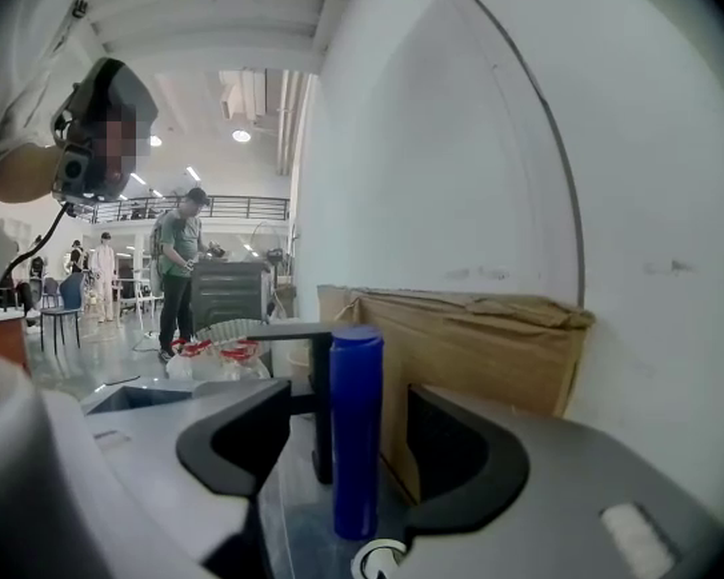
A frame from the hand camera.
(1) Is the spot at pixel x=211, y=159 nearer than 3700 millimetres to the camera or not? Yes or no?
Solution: no
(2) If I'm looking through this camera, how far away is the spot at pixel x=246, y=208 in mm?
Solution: about 6054 millimetres
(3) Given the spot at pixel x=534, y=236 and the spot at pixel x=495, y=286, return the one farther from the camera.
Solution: the spot at pixel x=495, y=286
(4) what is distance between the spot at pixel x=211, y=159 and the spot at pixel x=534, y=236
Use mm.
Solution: about 8414 millimetres
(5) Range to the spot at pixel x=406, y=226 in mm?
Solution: about 267 millimetres
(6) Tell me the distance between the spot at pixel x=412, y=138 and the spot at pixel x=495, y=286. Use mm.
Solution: about 232 millimetres
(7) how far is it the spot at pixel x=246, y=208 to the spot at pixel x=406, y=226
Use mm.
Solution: about 7576 millimetres
